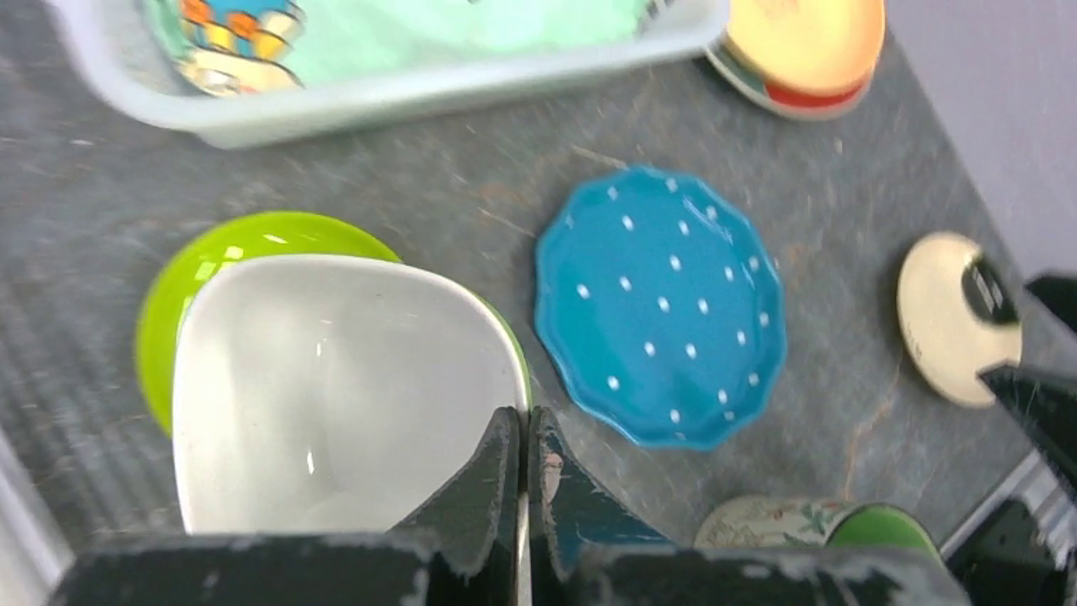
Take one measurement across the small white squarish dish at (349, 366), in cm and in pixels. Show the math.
Real size ≈ 8.9 cm
Opposite edges: (174, 394), (527, 394)
Size in the image = 527 - 174 = 353 px
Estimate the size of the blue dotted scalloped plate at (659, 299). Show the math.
Real size ≈ 19.1 cm
Opposite edges: (658, 446), (664, 173)
Size in the image = √((664 - 658)² + (446 - 173)²) = 273 px
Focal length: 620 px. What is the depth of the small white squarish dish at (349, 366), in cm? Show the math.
Distance = focal length · real size / size in the image = 620 · 8.9 / 353 = 15.6 cm
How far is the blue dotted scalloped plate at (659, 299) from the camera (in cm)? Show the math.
Distance = focal length · real size / size in the image = 620 · 19.1 / 273 = 43.4 cm
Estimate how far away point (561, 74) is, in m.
0.32
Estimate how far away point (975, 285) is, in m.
0.56
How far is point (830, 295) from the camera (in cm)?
50.4
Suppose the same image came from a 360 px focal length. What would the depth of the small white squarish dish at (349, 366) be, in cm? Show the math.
Distance = focal length · real size / size in the image = 360 · 8.9 / 353 = 9.1 cm
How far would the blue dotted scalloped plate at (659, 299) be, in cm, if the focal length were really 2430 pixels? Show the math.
Distance = focal length · real size / size in the image = 2430 · 19.1 / 273 = 170.0 cm
